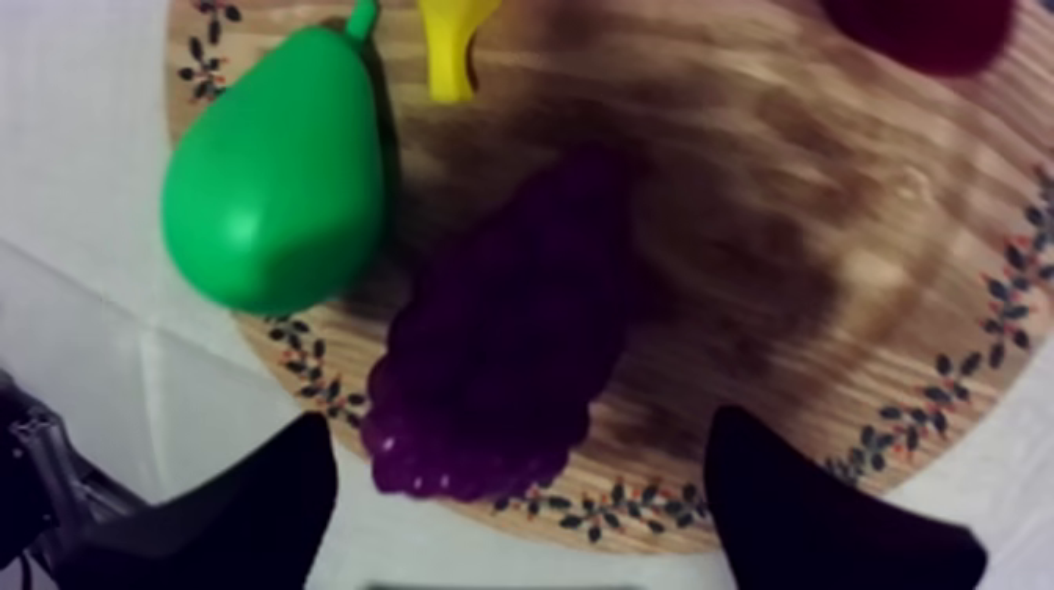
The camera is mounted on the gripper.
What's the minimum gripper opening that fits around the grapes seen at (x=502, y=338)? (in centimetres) ~6 centimetres
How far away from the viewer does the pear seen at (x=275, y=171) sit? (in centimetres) ~14 centimetres
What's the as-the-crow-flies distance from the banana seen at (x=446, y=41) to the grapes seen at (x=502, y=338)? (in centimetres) ~8 centimetres
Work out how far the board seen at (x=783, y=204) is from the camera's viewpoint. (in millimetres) ~160 millimetres
